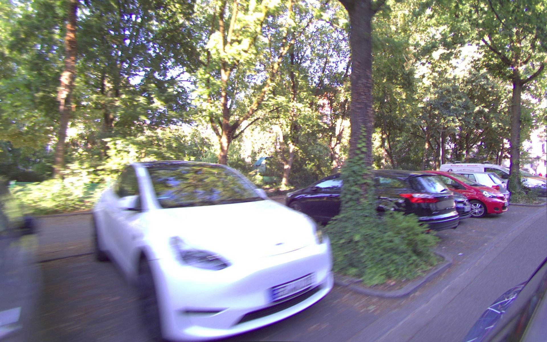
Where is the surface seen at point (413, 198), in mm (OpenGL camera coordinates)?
(2808, -574, -5522)

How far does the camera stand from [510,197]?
10.8m

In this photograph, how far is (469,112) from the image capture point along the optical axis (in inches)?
898

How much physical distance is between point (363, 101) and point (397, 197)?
2.12m

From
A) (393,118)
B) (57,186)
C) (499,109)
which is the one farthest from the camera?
(499,109)

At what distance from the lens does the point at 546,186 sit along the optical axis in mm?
13240

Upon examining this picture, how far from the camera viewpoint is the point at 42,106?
41.7ft

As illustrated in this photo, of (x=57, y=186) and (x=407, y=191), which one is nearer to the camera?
(x=407, y=191)

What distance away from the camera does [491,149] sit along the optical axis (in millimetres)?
36106

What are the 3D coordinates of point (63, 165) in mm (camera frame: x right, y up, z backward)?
(-7823, 85, -10696)

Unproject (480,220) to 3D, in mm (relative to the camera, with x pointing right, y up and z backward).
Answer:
(6036, -1462, -8111)

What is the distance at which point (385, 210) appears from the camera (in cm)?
589

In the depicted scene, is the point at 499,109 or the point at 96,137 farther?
the point at 499,109

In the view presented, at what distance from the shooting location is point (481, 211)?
9.03 meters

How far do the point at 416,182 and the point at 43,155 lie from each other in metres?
13.3

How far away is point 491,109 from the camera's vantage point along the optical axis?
24549 mm

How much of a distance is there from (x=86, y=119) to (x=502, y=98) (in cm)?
3396

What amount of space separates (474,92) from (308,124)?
1908 centimetres

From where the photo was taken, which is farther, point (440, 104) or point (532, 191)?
point (440, 104)

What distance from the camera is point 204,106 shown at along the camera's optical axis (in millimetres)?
12725

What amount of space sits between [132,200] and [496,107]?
30026 millimetres

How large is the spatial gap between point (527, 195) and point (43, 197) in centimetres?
1869

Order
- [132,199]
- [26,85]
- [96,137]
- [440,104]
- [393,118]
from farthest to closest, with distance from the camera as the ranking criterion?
[440,104], [393,118], [26,85], [96,137], [132,199]
